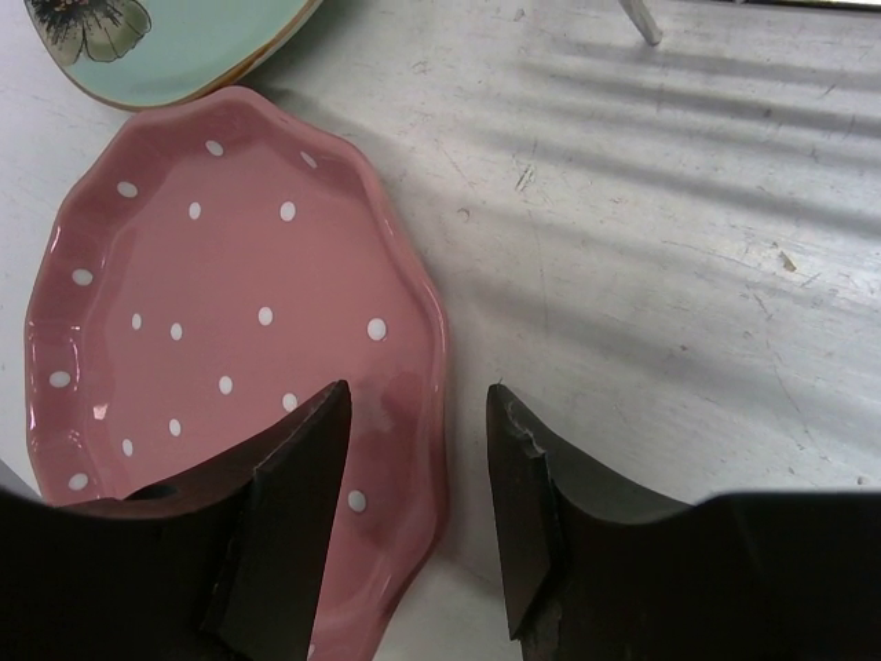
left or right: which way must the white teal-rimmed plate at 135,54 be moved to line up with the gripper?
right
Seen in this image, does the pink dotted scalloped plate at 230,269 lie left or right of the gripper?
left
Considering only the image's vertical axis, to reach the pink dotted scalloped plate at 230,269, which way does the white teal-rimmed plate at 135,54 need to move?
down
